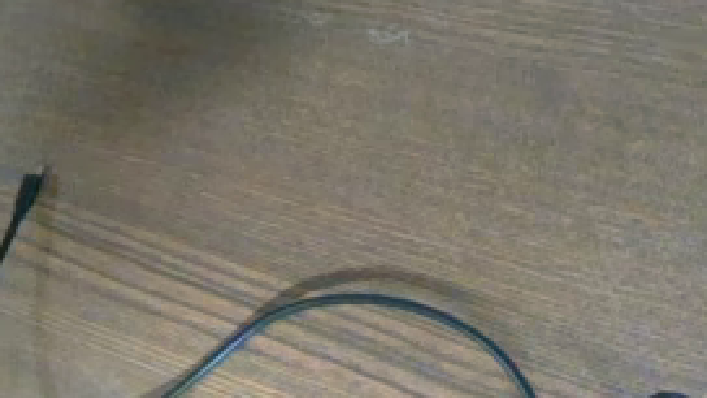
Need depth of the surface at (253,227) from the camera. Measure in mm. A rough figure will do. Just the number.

412

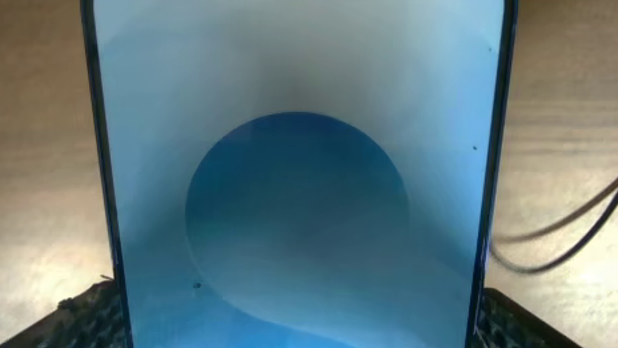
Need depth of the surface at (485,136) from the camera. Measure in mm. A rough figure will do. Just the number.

78

